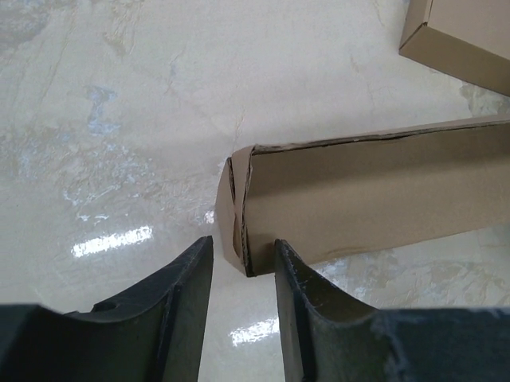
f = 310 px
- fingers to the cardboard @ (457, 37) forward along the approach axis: 29.3 centimetres.
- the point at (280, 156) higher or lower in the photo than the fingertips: Higher.
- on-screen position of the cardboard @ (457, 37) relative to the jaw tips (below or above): Above.
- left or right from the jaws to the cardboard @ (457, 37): Right.
